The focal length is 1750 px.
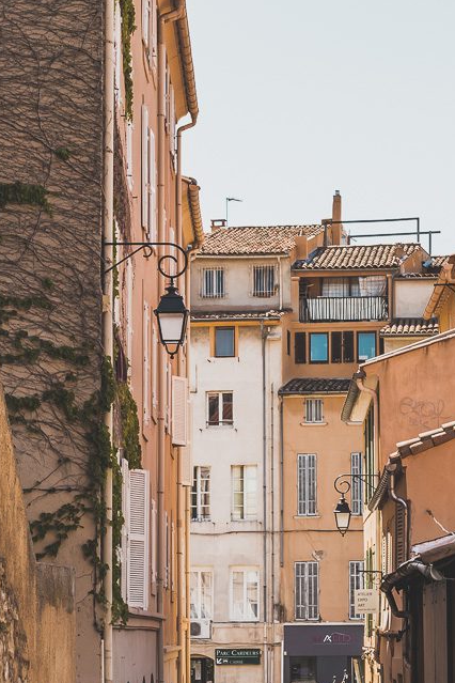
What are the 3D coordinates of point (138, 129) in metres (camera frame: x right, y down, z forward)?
(-1.27, -3.01, 25.04)

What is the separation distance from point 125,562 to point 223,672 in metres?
47.3

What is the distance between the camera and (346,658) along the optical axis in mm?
65790

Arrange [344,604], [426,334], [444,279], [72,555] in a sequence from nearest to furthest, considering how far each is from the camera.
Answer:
[72,555], [444,279], [426,334], [344,604]

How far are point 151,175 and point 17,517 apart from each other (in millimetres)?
15731

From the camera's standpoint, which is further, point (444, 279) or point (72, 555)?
point (444, 279)

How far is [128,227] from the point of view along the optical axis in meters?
22.4

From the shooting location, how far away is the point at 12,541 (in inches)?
478

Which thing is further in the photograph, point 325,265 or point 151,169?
point 325,265

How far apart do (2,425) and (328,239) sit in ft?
210

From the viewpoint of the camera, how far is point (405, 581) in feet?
79.3

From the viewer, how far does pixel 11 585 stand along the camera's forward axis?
1212 centimetres

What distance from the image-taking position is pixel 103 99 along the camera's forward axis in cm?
1986

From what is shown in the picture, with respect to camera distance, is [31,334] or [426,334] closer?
[31,334]

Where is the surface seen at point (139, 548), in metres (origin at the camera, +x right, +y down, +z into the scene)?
(-1.10, 2.60, 21.91)

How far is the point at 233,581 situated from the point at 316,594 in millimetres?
3313

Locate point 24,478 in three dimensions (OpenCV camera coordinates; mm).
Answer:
(-2222, 1495, 19164)

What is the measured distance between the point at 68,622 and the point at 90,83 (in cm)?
671

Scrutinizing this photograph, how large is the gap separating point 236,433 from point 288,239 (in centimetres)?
883

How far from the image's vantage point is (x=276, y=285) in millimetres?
69531

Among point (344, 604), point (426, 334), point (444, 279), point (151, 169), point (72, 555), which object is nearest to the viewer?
point (72, 555)

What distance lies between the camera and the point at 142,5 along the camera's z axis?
25010mm

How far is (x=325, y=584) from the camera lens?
218 ft
